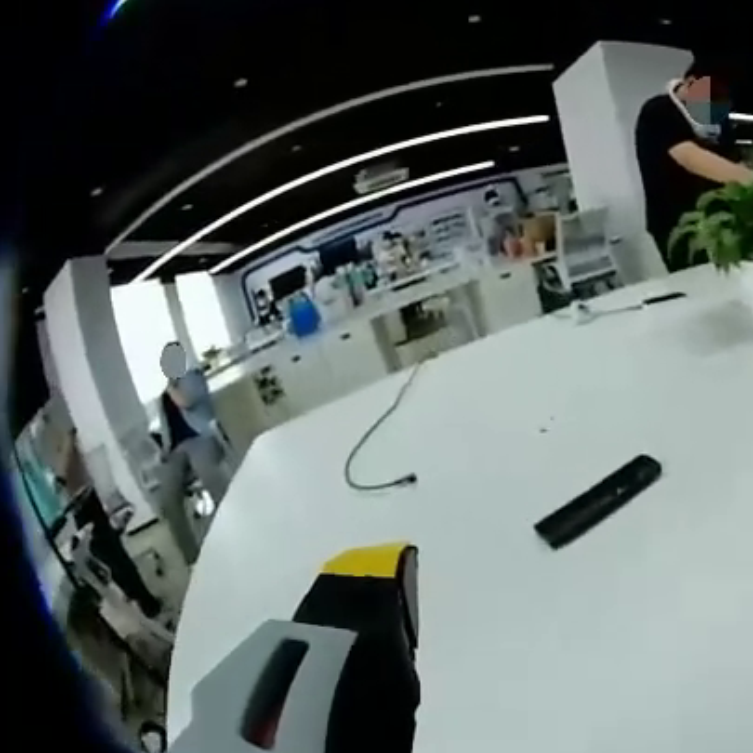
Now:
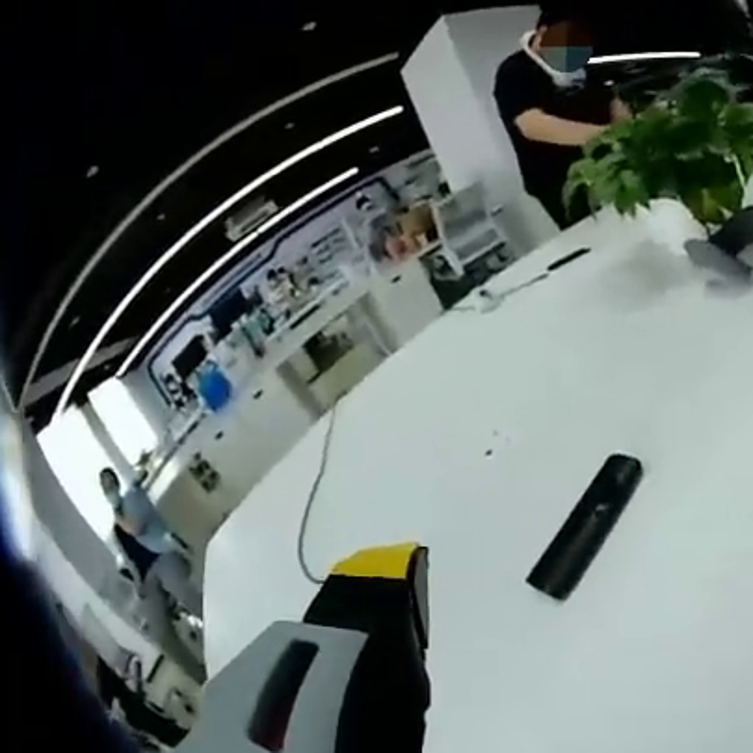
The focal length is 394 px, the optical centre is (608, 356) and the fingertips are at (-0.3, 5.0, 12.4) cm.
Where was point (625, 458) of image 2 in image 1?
[650, 460]
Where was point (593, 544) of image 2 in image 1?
[601, 514]
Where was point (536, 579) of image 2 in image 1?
[543, 527]
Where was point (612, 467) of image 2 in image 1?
[637, 465]
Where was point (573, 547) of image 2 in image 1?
[583, 512]
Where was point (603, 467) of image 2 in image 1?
[630, 462]
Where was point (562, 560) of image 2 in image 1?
[570, 520]
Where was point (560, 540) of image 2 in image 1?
[574, 505]
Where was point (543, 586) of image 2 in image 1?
[548, 535]
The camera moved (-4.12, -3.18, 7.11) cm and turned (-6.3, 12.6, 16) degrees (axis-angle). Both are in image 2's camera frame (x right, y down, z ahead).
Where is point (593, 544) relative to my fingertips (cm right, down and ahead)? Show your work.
Same point in image 1: (601, 514)
Lens distortion: too large to triangulate
Depth by eye: about 30.6 cm
Right of the camera: about -1.2 cm
Down from the camera: about 15.8 cm
From the fingertips = (right, down, depth) - fingertips = (-1.2, 15.8, 30.6) - (-0.3, 5.0, 12.4) = (-0.9, 10.8, 18.2) cm
Between the fingers? no
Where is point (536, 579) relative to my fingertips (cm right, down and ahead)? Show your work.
Same point in image 1: (543, 527)
Lens distortion: too large to triangulate
Depth by eye: about 28.6 cm
Right of the camera: about -6.0 cm
Down from the camera: about 18.5 cm
From the fingertips = (right, down, depth) - fingertips = (-6.0, 18.5, 28.6) - (-0.3, 5.0, 12.4) = (-5.7, 13.5, 16.2) cm
Between the fingers? no
